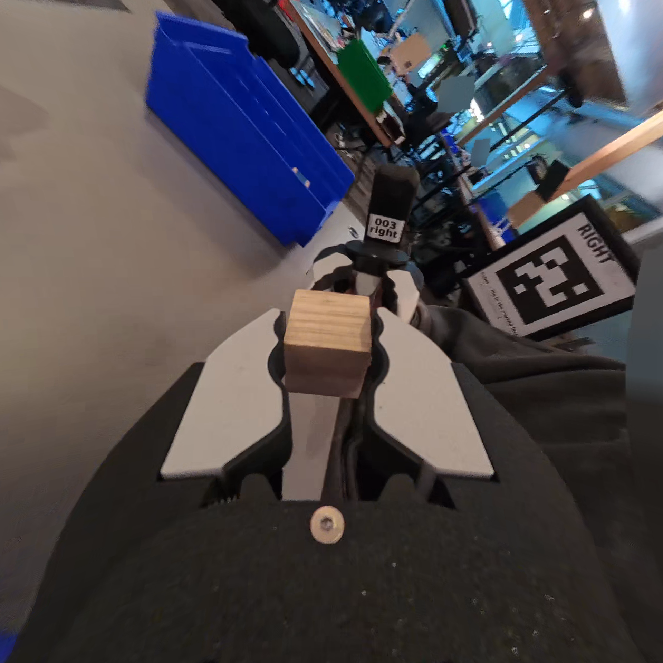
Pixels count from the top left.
### Out of the grey tabletop at (107,287) and point (409,392), which is closer in?
Point (409,392).

### Quick one: depth of the small pale wooden cube at (327,346)? Give it in cm.
12.0 centimetres.

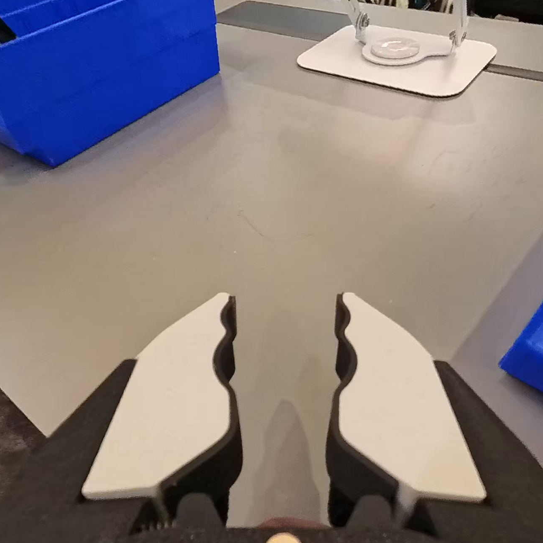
### Out of the grey table at (277,203) and point (76,321), which is closer in?
Point (76,321).

### Quick one: depth of point (471,188)? Give it in cm.
30.2 centimetres.

